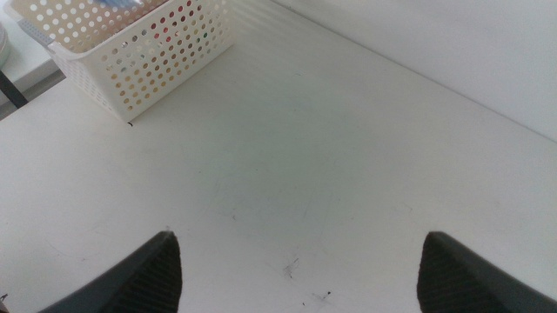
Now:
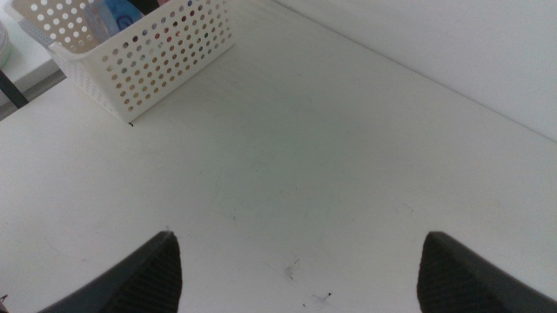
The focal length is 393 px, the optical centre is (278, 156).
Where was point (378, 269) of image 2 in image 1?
[377, 268]
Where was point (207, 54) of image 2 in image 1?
[206, 54]
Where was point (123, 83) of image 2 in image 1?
[122, 82]
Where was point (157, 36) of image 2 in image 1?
[156, 35]
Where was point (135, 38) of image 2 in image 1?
[134, 38]
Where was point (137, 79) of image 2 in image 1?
[137, 79]
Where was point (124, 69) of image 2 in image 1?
[124, 69]
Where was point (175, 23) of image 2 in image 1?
[174, 23]
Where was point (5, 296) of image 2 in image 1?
[5, 296]
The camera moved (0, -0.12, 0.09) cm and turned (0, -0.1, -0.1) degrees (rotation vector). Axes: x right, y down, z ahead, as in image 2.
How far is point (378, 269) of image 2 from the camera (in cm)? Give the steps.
Match in image 1: (377, 268)
Lens distortion: small
Without the rotation = (377, 268) rotated by (0, 0.1, 0.1) degrees = (378, 268)
Shift in y = 268 − 269 = -1 px, too small to triangulate
Estimated depth ≈ 45.9 cm
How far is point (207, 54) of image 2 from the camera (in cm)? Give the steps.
Match in image 1: (206, 54)
Lens distortion: small
Without the rotation = (206, 54) rotated by (0, 0.1, 0.1) degrees = (207, 54)
Shift in x = 207 − 207 = 0 px, too small to triangulate
Estimated depth ≈ 64.0 cm
